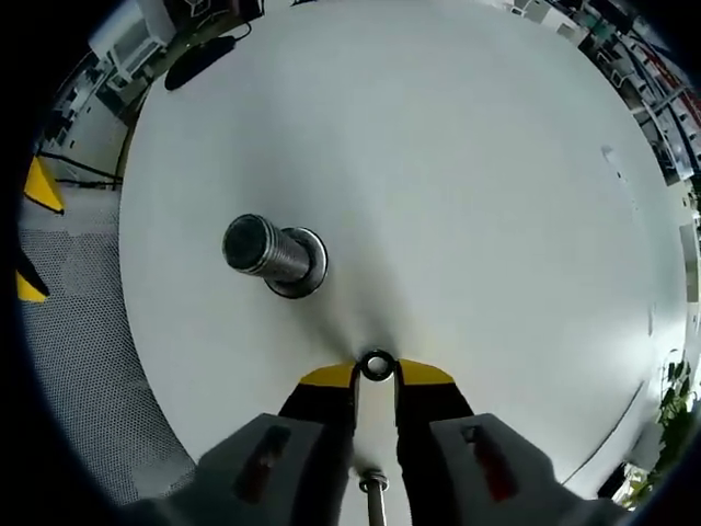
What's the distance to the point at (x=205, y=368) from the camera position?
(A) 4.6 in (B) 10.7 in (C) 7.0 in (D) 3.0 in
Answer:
(A)
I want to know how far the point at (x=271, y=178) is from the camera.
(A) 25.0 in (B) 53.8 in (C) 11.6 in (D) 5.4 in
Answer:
(D)
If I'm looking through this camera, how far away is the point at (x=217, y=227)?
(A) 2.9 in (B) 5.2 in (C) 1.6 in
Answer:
(B)
